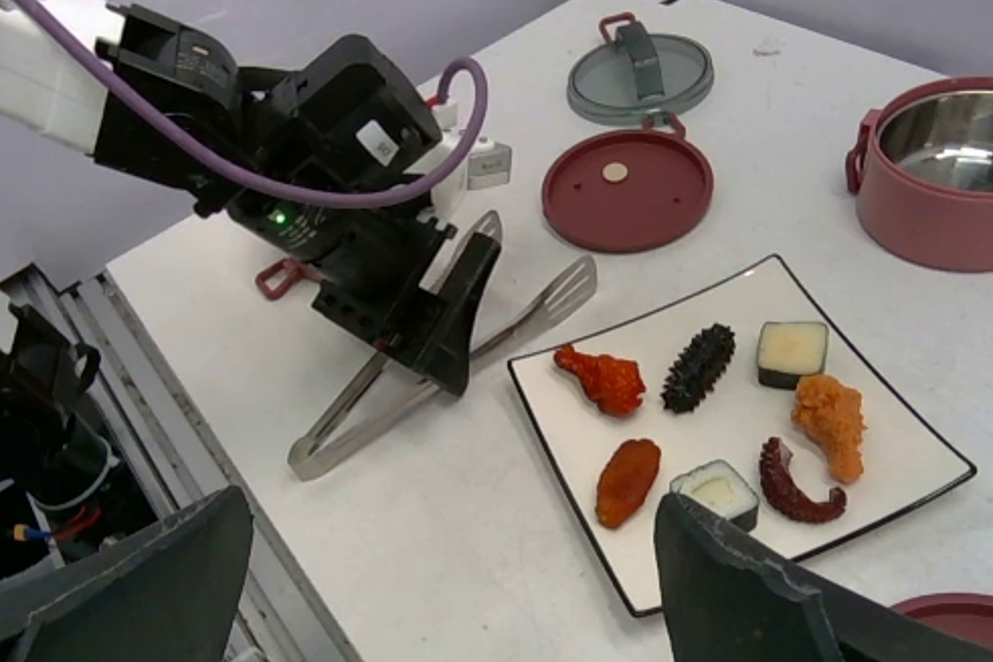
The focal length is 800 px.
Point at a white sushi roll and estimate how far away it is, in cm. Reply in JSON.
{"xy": [714, 484], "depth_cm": 46.2}
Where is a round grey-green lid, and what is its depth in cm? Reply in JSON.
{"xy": [611, 94], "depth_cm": 77.0}
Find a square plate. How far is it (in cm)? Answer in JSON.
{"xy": [913, 464], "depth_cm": 46.1}
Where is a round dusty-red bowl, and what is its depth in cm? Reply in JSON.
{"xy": [931, 225], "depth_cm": 54.8}
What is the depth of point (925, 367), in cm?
52.1
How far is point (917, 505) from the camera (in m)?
0.45
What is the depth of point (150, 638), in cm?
10.5
